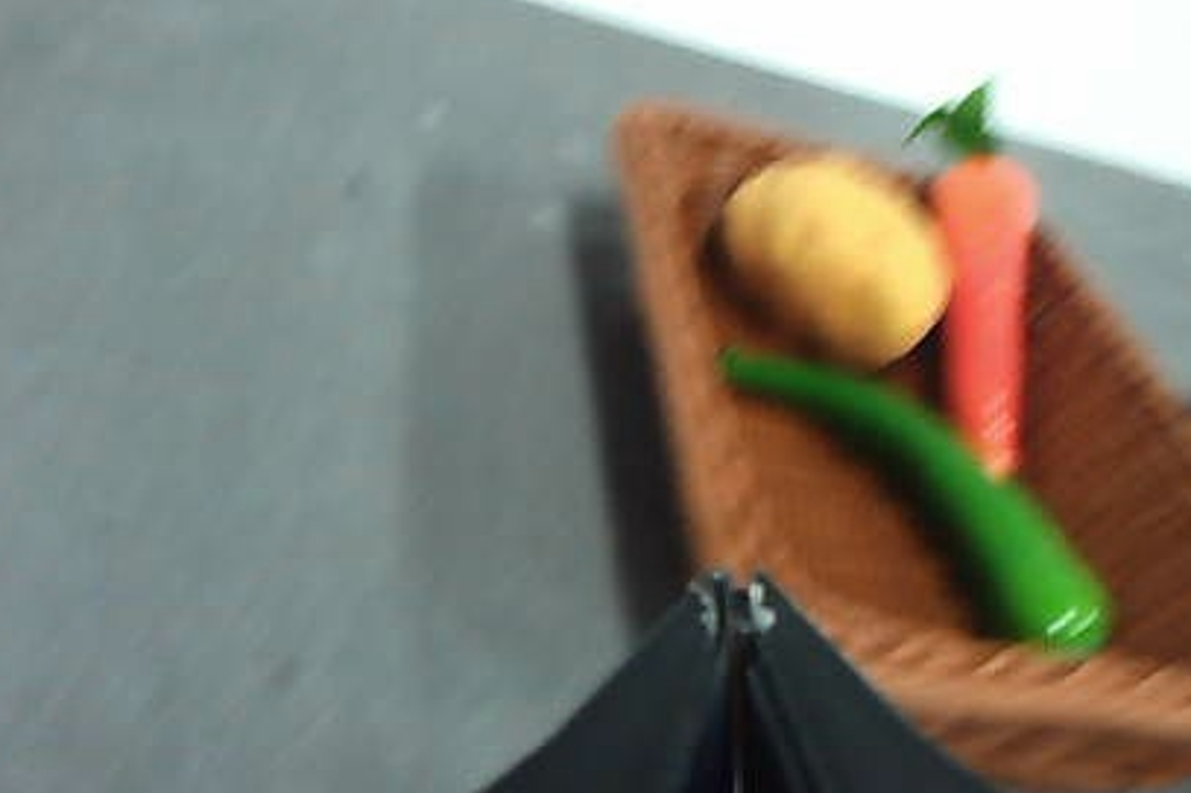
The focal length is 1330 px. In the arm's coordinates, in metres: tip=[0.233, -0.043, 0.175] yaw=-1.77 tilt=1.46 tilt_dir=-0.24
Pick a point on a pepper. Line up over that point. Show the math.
Pepper: pixel (926, 469)
Where the gripper would land: below the picture
Error right in the picture ≈ 0.105 m
Error up in the picture ≈ 0.260 m
Picture right, in the arm's axes = (cos(yaw), sin(yaw)) = (cos(-1.77), sin(-1.77)) = (-0.198, -0.980)
Picture up, in the arm's axes = (-sin(yaw), cos(yaw)) = (0.980, -0.198)
Move = error right × picture right + error up × picture up = 0.105 × (-0.198, -0.980) + 0.260 × (0.980, -0.198) = (0.234, -0.154) m
New position = tip + move = (0.233, -0.043) + (0.234, -0.154) = (0.467, -0.197) m
Distance to move = √(0.234² + (-0.154)²) = 0.280 m
Already lined up (within 0.02 m)? 0.280 ≥ 0.02, so no
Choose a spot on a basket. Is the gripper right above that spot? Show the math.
Basket: pixel (1183, 528)
Where the gripper would land: below the picture
Error right in the picture ≈ 0.186 m
Error up in the picture ≈ 0.250 m
Picture right, in the arm's axes = (cos(yaw), sin(yaw)) = (cos(-1.77), sin(-1.77)) = (-0.198, -0.980)
Picture up, in the arm's axes = (-sin(yaw), cos(yaw)) = (0.980, -0.198)
Move = error right × picture right + error up × picture up = 0.186 × (-0.198, -0.980) + 0.250 × (0.980, -0.198) = (0.208, -0.232) m
New position = tip + move = (0.233, -0.043) + (0.208, -0.232) = (0.441, -0.275) m
Distance to move = √(0.208² + (-0.232)²) = 0.312 m
Lined up (within 0.02 m)? 0.312 ≥ 0.02, so no
